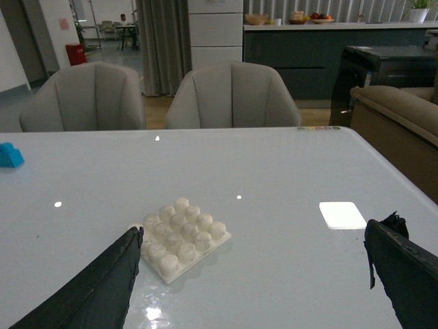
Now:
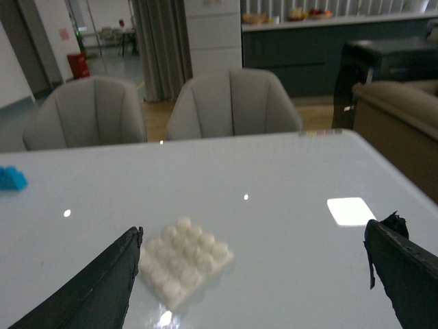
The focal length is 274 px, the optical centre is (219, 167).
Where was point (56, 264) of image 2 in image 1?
[52, 236]
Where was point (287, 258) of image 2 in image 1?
[284, 239]
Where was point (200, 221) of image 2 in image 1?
[199, 203]
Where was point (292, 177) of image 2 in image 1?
[290, 166]
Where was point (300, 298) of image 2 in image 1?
[296, 276]
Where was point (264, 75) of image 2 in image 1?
[265, 69]
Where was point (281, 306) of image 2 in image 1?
[278, 283]
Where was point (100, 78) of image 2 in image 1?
[102, 64]
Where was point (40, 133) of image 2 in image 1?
[37, 116]
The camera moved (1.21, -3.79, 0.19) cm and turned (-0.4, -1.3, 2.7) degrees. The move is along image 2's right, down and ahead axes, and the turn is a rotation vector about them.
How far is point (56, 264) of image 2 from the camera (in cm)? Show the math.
In image 1: (52, 236)
Lens distortion: small
Without the rotation = (52, 236) rotated by (0.4, 1.3, -2.7) degrees = (64, 241)
Shift in y = 241 - 264 = -23 px
Pixels from centre = 241 - 167 = 74 px
Depth = (focal length * move down - pixels from centre * move ahead) / shift = (274 * (-3.79) - 74 * 0.19) / (-23) = (-1038.46 - 14.06) / (-23) = -1052.52 / (-23) = 45.8 cm
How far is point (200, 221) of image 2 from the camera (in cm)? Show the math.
In image 1: (199, 203)
Lens distortion: small
Without the rotation = (199, 203) rotated by (0.4, 1.3, -2.7) degrees = (207, 202)
Shift in y = 202 - 221 = -19 px
Pixels from centre = 202 - 167 = 35 px
Depth = (focal length * move down - pixels from centre * move ahead) / shift = (274 * (-3.79) - 35 * 0.19) / (-19) = (-1038.46 - 6.65) / (-19) = -1045.11 / (-19) = 55.0 cm
